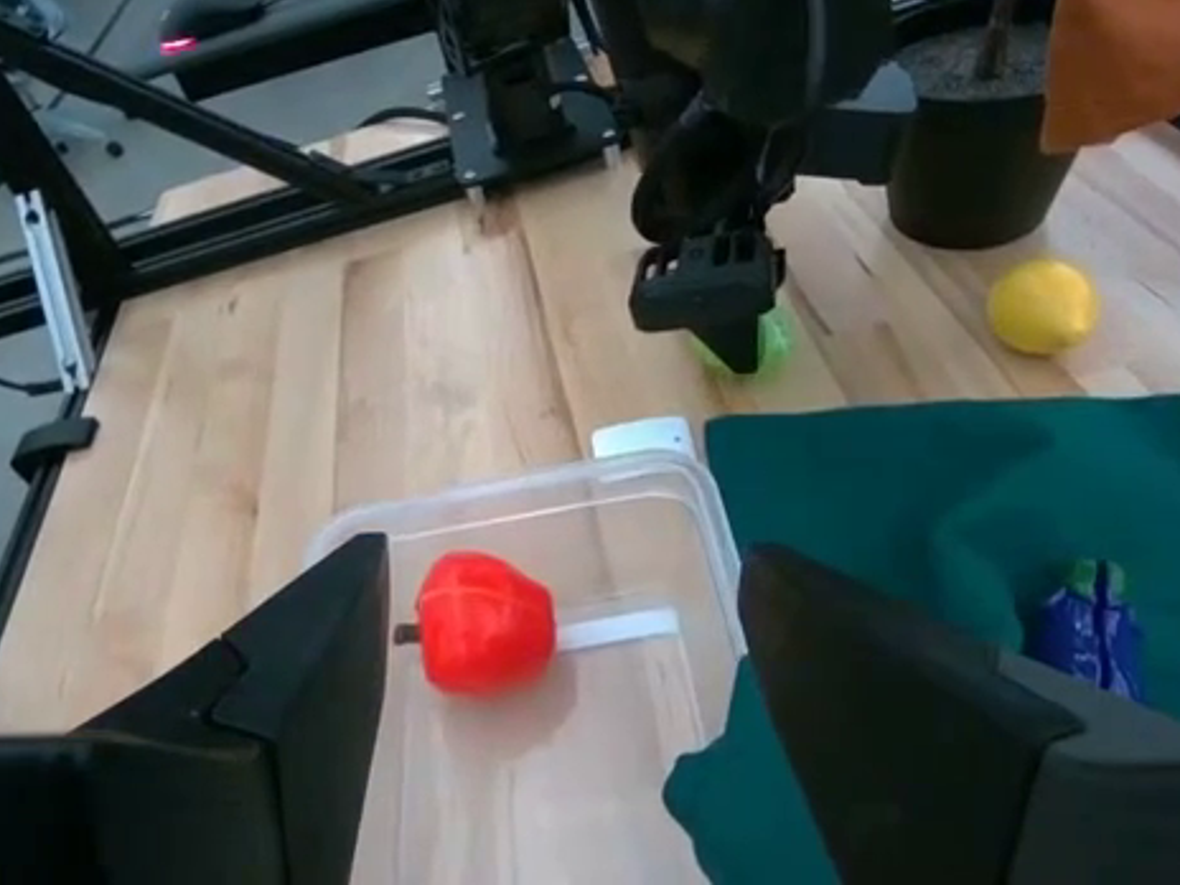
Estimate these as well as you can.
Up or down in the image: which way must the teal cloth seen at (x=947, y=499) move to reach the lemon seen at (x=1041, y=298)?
up
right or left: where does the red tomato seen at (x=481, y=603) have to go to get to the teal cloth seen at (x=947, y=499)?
right
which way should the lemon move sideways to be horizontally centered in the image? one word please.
left
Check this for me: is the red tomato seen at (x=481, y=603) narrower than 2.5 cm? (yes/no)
no
